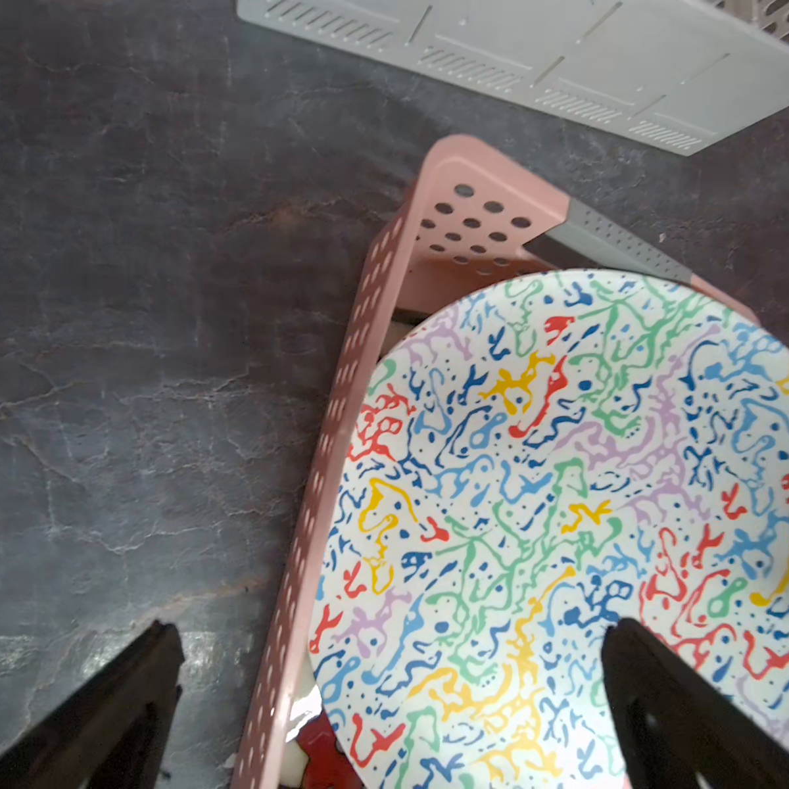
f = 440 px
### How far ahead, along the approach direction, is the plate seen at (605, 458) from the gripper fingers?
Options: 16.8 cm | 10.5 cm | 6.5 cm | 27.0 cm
10.5 cm

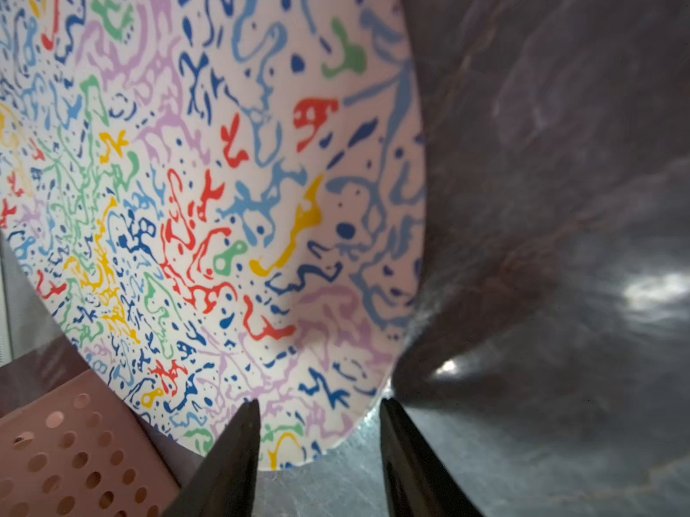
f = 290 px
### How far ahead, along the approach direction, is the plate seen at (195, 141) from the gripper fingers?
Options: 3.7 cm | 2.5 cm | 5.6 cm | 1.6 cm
3.7 cm

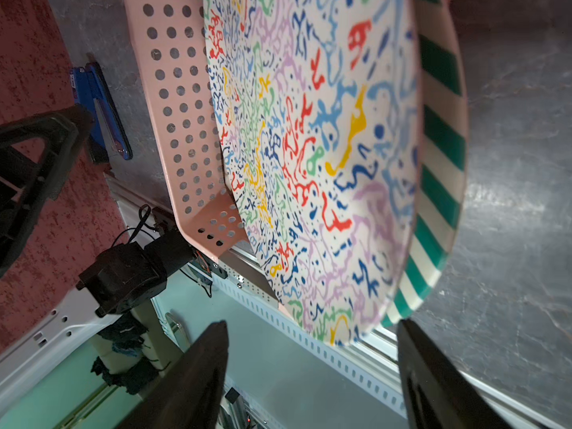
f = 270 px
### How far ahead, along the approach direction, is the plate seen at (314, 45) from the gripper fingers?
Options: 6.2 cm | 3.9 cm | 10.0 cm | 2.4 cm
6.2 cm

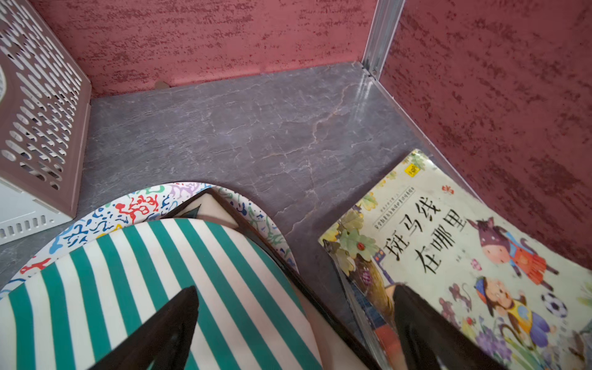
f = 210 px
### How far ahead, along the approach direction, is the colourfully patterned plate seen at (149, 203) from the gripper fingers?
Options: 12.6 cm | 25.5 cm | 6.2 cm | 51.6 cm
12.6 cm

